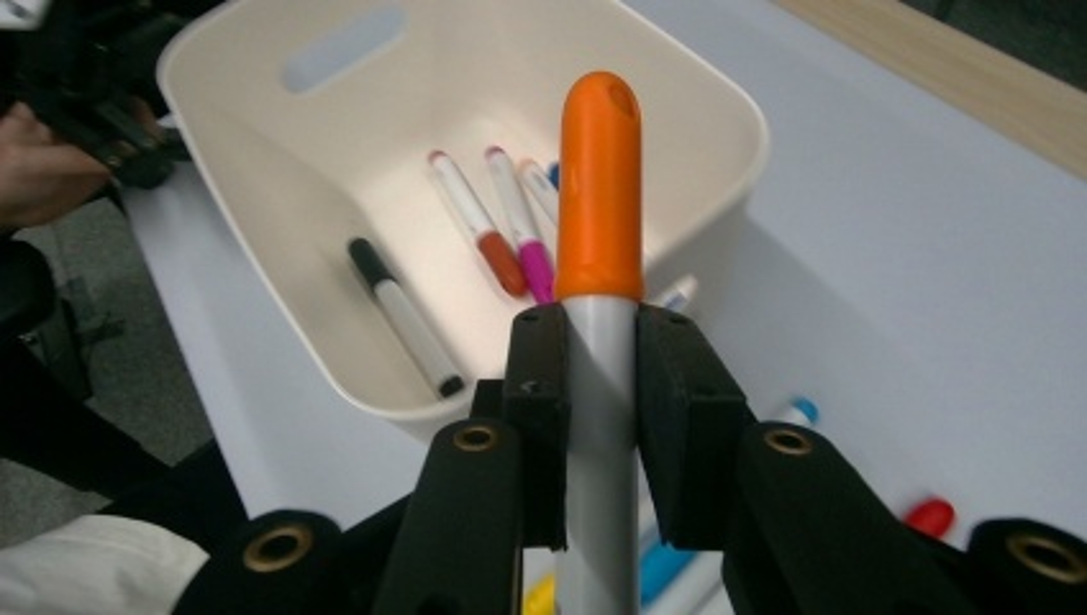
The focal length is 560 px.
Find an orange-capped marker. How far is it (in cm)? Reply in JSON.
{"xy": [598, 193], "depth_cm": 10.7}
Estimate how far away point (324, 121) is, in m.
0.348
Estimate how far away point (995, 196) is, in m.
0.330
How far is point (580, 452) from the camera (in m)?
0.091
